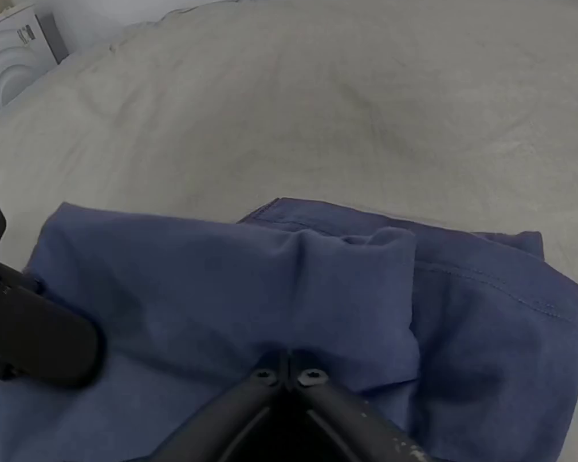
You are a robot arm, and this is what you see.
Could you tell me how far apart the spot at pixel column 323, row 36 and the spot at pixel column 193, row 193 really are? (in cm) 29.9cm
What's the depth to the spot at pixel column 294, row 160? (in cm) 20.3cm
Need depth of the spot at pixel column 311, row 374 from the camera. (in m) 0.090m
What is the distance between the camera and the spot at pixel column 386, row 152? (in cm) 19.2cm
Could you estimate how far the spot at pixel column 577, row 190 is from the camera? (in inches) 5.6in
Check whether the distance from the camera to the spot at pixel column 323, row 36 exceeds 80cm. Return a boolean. false
